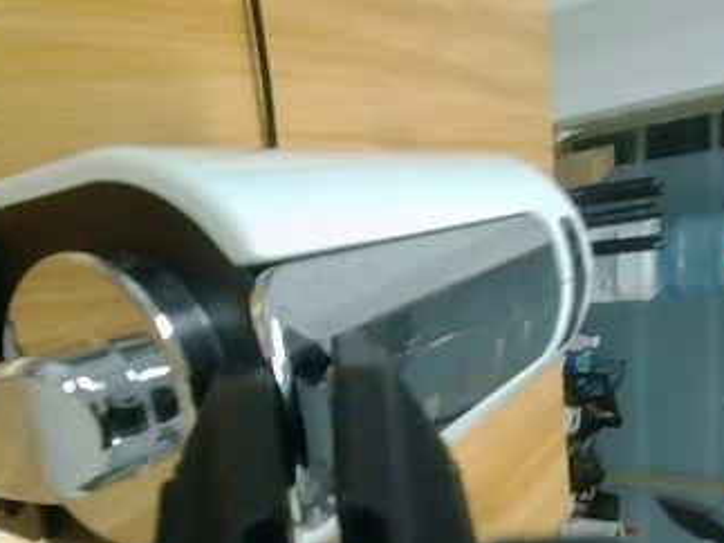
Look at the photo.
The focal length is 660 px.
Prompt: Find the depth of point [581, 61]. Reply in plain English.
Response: Point [581, 61] appears at a camera distance of 86 inches.

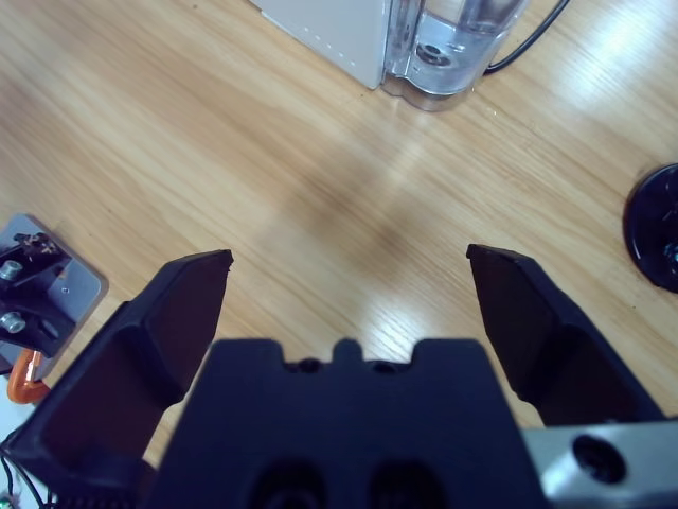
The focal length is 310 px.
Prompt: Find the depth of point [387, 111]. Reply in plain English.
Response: Point [387, 111] appears at a camera distance of 11 inches.

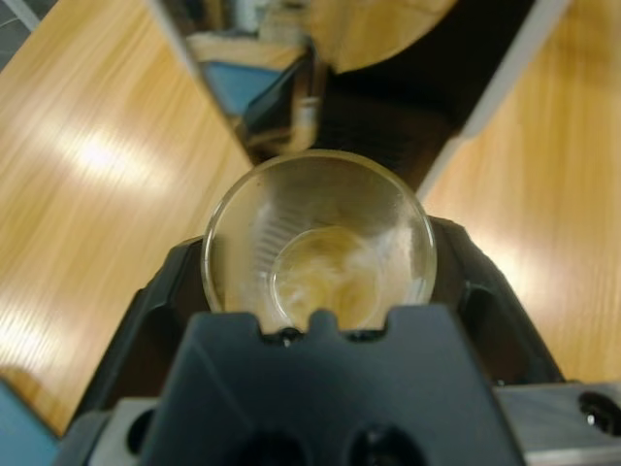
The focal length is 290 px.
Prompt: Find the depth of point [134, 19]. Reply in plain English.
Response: Point [134, 19] appears at a camera distance of 11 inches.

